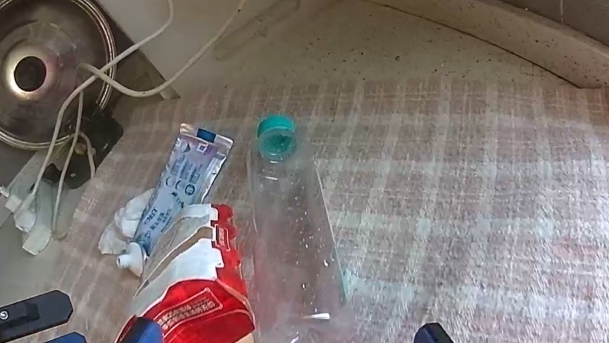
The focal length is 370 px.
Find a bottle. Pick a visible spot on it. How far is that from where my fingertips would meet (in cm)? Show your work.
Where the fingertips would meet: at (287, 322), depth ≈ 12.9 cm
Bottle: at (293, 248), depth ≈ 27.5 cm
Forward = object depth - fingertip depth = 27.5 - 12.9 = 14.6 cm
Right of the fingertips ≈ 0.6 cm
Down from the fingertips ≈ -1.5 cm
Distance = sqrt(forward^2 + right^2 + down^2) = sqrt(14.6^2 + 0.6^2 + (-1.5)^2) = 14.7 cm
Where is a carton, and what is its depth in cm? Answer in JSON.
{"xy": [196, 303], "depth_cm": 17.7}
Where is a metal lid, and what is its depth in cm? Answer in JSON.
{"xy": [39, 66], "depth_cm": 49.0}
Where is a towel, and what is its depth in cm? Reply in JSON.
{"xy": [524, 285], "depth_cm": 17.7}
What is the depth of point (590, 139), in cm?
19.6
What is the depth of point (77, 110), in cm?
57.5
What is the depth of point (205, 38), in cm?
42.6
